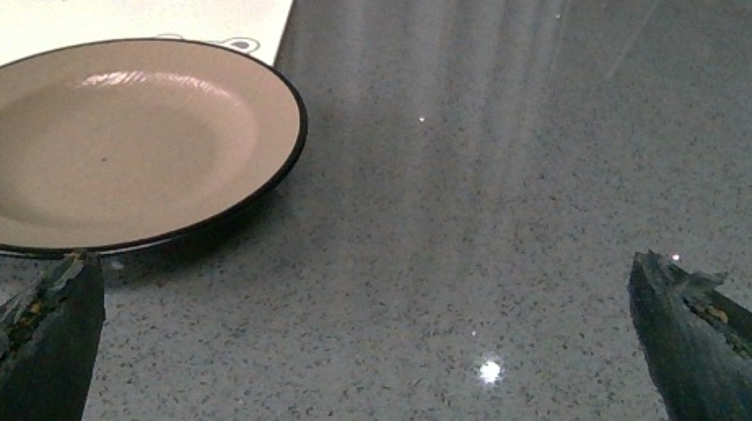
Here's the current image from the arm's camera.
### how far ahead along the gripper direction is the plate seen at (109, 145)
26.7 centimeters

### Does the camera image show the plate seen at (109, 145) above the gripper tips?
yes

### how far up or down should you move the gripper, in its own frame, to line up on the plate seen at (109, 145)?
14.3 centimeters down

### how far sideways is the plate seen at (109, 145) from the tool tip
12.7 centimeters to the left

